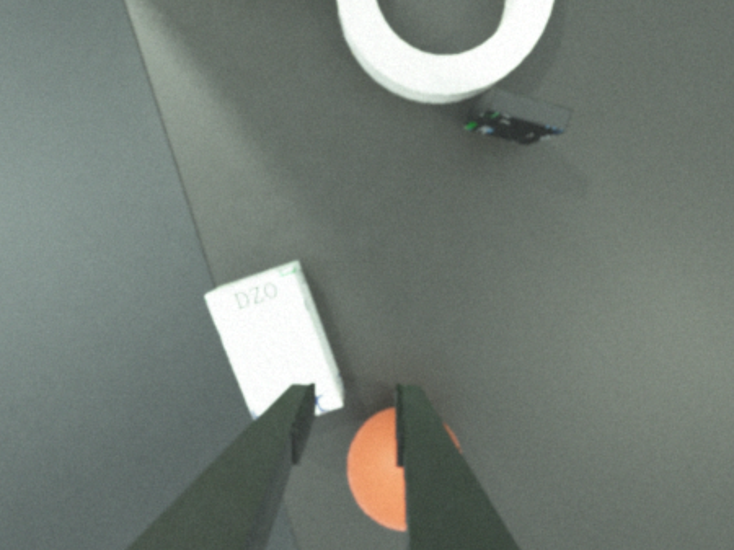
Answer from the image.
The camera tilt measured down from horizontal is 82°.
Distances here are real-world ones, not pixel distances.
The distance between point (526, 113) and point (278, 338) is 17.1 cm.
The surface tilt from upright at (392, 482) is 67°.
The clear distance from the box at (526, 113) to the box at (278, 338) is 12.4 cm.
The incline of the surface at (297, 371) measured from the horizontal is 0°.
